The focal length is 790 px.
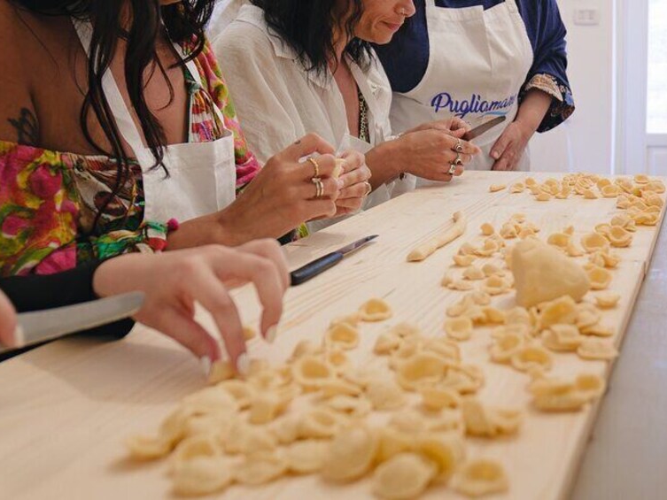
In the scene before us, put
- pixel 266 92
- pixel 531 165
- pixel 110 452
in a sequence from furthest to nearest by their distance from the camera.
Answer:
pixel 531 165 > pixel 266 92 > pixel 110 452

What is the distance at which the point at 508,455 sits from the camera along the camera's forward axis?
53cm

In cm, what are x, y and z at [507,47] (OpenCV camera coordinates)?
(47, -55, 218)

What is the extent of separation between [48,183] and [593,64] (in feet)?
12.1

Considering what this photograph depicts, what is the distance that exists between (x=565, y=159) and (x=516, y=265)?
6.87 ft

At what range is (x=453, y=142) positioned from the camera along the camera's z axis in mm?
1721

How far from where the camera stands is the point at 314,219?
4.35 feet

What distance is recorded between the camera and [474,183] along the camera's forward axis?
1669 millimetres

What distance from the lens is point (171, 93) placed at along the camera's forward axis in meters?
1.26

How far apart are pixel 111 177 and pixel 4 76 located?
0.19 meters

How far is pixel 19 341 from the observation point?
21.2 inches

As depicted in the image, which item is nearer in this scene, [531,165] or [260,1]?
[260,1]

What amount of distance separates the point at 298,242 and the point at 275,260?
0.53 metres

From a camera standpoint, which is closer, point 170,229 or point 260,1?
point 170,229

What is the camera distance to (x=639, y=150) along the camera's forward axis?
442 cm

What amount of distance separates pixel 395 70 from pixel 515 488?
1719 millimetres

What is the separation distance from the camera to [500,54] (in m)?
2.16

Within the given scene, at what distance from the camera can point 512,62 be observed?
2185 mm

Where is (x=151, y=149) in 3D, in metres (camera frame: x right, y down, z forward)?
(-0.26, -0.15, 1.14)

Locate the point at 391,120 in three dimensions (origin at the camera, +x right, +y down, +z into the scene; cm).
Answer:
(16, -35, 218)

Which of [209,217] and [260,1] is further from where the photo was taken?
[260,1]

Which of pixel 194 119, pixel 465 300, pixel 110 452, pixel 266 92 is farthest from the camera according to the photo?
pixel 266 92

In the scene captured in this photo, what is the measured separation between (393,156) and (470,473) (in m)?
1.29
